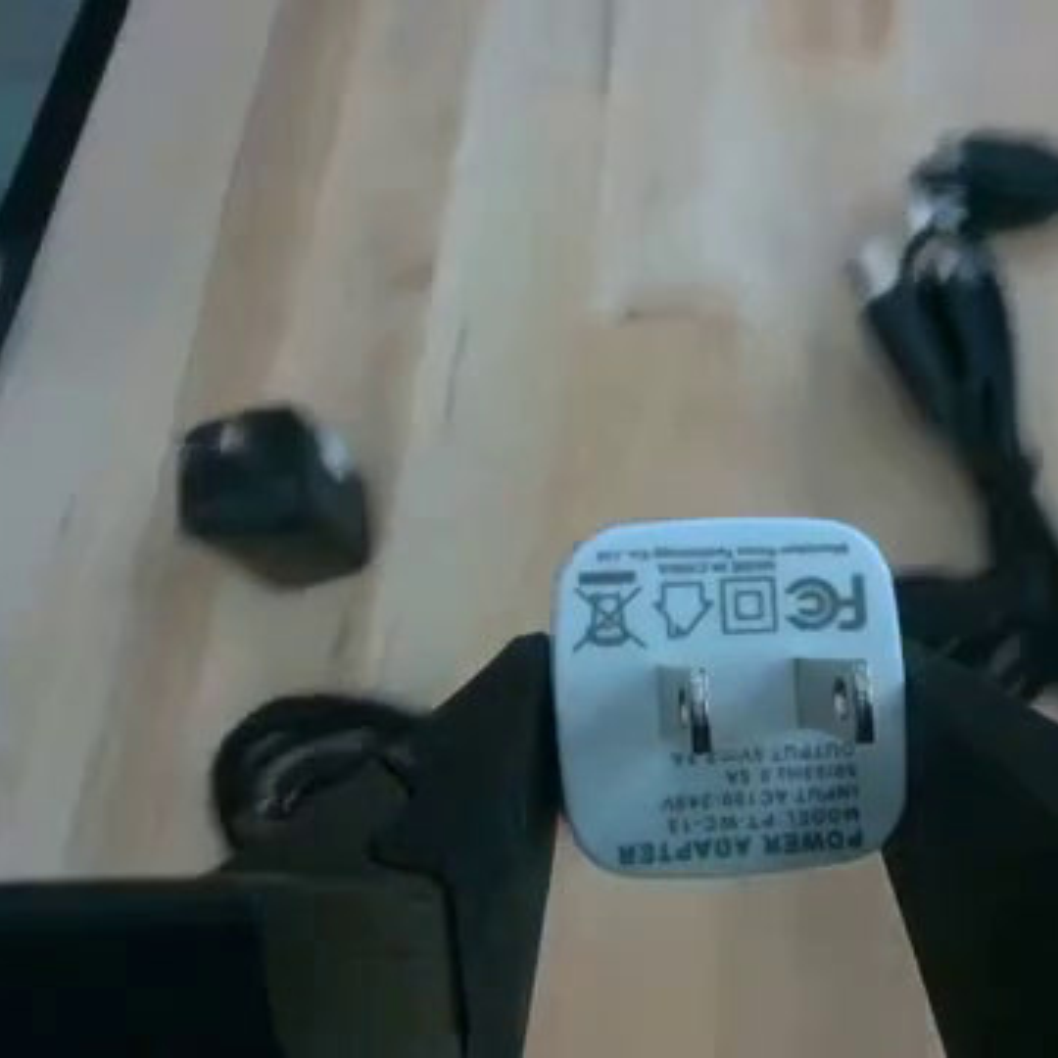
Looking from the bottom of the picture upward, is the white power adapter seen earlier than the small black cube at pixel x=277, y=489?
yes
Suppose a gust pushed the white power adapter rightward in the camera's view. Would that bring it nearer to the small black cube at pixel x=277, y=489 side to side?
no
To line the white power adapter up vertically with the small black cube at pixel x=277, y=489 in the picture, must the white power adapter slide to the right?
no
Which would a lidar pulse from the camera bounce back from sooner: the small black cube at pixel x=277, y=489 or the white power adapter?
the white power adapter
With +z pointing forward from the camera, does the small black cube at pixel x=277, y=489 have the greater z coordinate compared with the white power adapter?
yes
